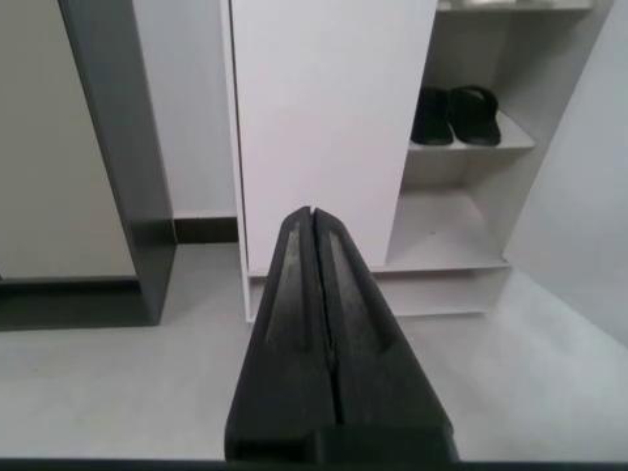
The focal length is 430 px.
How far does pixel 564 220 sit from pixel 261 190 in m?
0.469

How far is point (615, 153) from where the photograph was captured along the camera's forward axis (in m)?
0.613

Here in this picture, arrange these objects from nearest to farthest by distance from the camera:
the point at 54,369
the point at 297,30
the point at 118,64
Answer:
1. the point at 297,30
2. the point at 118,64
3. the point at 54,369

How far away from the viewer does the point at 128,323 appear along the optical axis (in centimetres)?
82.8

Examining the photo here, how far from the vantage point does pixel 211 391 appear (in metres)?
0.766

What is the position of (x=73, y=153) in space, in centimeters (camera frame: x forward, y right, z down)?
(58.3, -33.8, -11.5)

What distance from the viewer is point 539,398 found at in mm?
799

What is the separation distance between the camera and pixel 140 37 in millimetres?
752

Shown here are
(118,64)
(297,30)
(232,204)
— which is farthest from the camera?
(232,204)

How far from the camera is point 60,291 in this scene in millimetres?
852

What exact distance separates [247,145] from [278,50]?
0.136m

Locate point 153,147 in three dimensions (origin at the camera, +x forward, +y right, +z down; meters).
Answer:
(0.829, -0.316, -0.174)

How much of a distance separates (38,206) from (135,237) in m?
0.151

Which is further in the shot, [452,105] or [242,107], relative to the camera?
[452,105]

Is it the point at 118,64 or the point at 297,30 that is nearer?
the point at 297,30

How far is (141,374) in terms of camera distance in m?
0.776

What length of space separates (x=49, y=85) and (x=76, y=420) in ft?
1.793

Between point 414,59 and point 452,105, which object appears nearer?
point 414,59

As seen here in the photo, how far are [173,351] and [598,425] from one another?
0.760 metres

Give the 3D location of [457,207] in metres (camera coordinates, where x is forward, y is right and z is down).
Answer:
(0.944, 0.298, -0.059)

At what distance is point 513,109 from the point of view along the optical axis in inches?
31.29

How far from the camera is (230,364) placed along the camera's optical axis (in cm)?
80.5

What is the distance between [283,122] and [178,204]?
0.477 m
